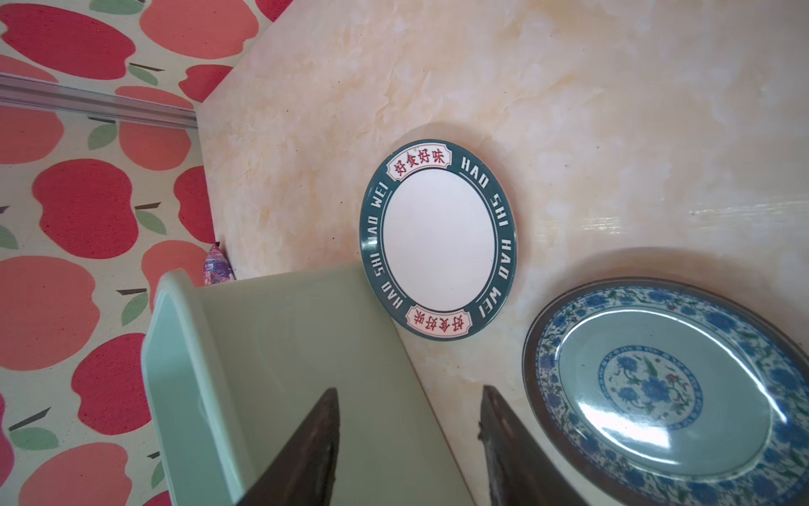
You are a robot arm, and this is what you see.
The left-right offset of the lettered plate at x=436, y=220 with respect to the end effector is 2.9 centimetres to the right.
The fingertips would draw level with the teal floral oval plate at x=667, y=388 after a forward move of 6.5 centimetres.
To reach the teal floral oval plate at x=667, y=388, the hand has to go right.
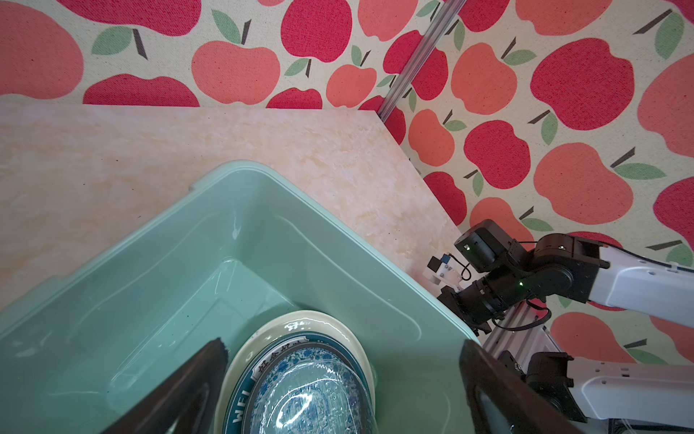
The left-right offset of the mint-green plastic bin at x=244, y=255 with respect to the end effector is 15.5 centimetres to the left.
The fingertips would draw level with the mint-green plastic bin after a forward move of 25.2 centimetres.
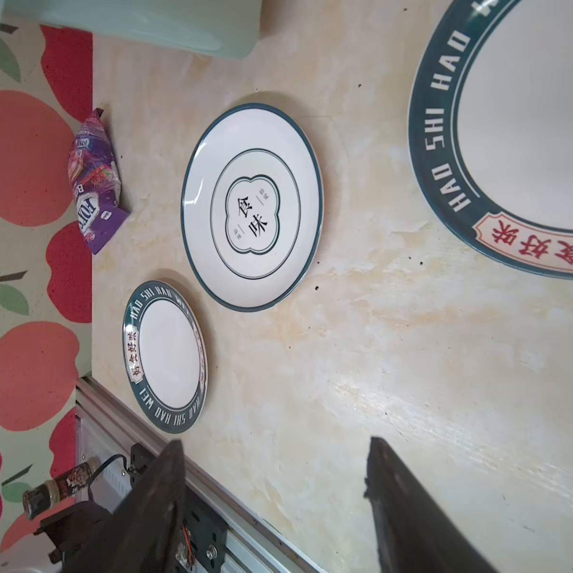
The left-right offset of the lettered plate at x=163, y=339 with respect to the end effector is 14.5 centimetres to the left.
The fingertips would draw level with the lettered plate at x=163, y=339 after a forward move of 27.9 centimetres.
